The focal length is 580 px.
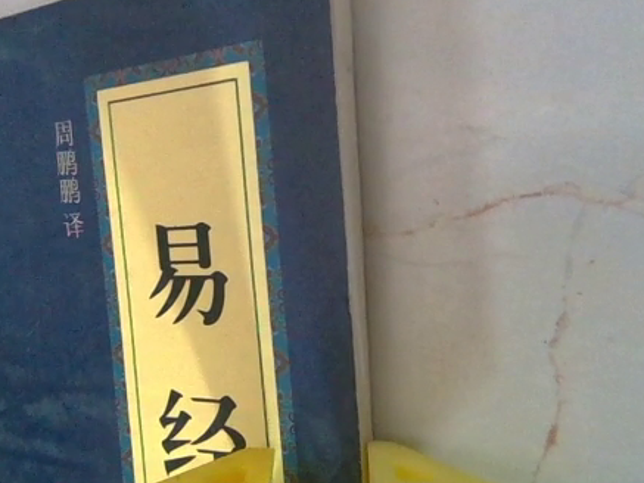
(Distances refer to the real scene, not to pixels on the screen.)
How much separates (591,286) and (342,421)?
4.0 centimetres

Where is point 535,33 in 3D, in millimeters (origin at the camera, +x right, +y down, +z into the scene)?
(29, -28, 80)

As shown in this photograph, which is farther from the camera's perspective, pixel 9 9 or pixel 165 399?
pixel 9 9

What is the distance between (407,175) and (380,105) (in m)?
0.011

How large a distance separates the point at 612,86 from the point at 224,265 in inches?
2.37

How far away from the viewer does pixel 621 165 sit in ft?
0.251

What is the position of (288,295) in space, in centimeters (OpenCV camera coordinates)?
(-0.5, 0.8, 8.8)

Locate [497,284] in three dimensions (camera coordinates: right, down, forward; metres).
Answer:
(0.025, 0.006, 0.083)

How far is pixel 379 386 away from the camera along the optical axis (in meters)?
0.092

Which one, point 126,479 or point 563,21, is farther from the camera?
point 126,479

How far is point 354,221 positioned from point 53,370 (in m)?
0.066

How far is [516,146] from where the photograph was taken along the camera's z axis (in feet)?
0.267

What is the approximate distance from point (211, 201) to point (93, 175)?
2.5 centimetres

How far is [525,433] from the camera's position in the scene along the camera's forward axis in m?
0.083

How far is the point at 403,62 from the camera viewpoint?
0.087 meters

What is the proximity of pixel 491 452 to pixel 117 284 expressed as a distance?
0.220 feet

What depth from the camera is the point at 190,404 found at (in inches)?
3.75

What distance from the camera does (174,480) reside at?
75 millimetres

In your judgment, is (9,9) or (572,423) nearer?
(572,423)

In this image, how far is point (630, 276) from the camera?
77 millimetres

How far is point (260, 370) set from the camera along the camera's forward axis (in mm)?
90
